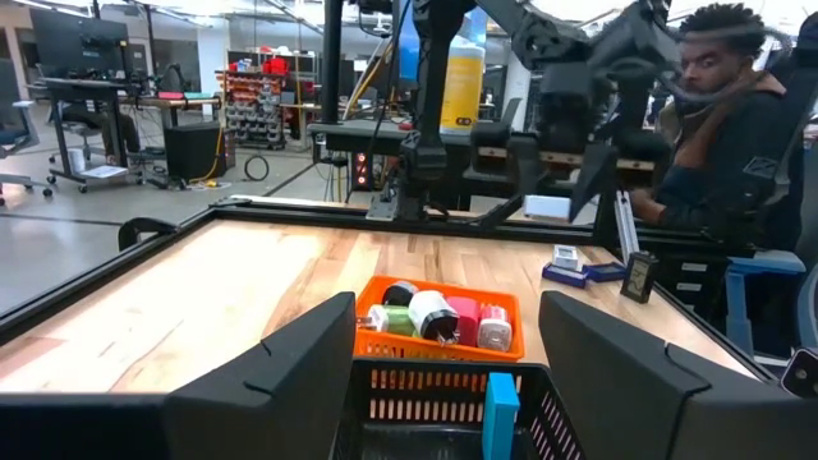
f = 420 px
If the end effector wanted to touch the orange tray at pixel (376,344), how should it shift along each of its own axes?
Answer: 40 mm to the left; 144 mm down; 189 mm forward
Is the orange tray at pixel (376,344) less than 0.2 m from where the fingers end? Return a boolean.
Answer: false
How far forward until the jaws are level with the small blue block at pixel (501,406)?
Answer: 112 mm
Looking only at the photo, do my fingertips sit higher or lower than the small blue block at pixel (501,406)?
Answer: higher
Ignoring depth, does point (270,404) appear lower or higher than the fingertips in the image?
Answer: lower
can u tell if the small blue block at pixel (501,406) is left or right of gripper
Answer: right
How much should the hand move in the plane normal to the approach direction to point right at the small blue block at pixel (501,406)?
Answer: 46 mm to the right; 137 mm down
